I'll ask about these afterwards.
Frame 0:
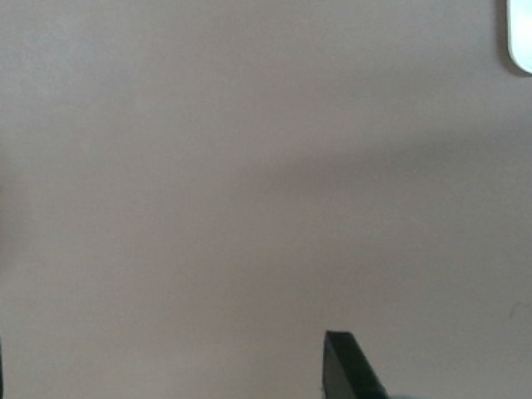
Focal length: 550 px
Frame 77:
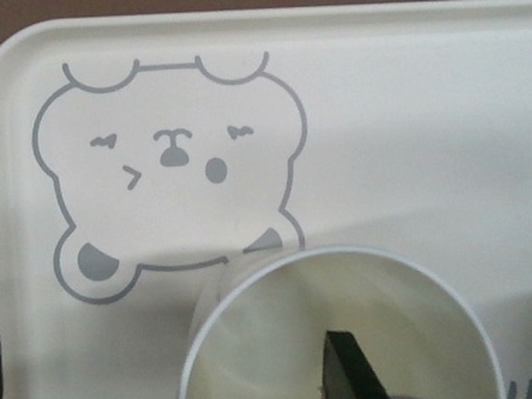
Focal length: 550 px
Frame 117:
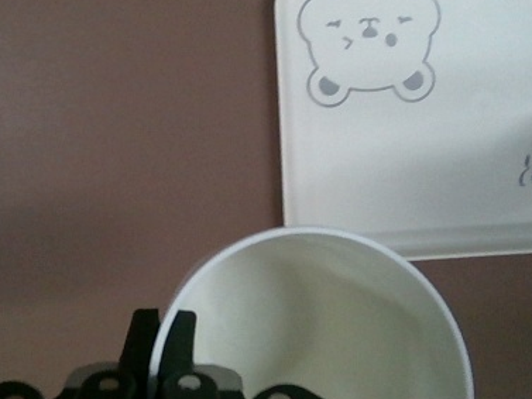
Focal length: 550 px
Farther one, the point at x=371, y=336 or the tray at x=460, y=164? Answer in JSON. {"result": "tray at x=460, y=164"}
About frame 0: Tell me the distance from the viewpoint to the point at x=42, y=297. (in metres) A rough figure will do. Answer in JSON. {"result_m": 0.59}
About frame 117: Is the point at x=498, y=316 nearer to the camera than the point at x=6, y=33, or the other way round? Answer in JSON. {"result": "point at x=6, y=33"}
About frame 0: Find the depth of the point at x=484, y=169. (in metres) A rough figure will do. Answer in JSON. {"result_m": 0.60}
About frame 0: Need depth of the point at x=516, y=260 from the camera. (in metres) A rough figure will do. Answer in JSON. {"result_m": 0.63}
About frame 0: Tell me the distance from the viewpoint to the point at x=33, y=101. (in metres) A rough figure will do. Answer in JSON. {"result_m": 0.53}
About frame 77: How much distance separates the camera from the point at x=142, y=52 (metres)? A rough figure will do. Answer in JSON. {"result_m": 0.20}
